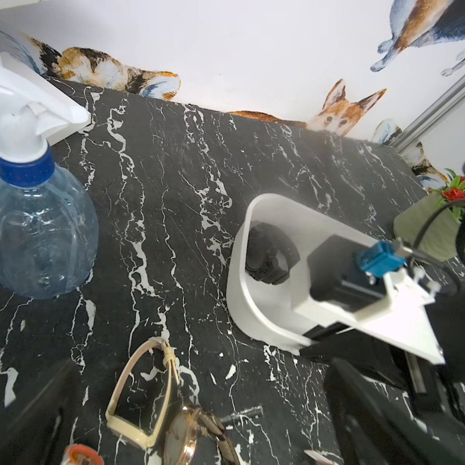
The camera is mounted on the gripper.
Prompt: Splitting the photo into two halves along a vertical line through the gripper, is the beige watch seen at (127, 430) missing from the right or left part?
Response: right

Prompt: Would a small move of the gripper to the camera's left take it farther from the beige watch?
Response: no

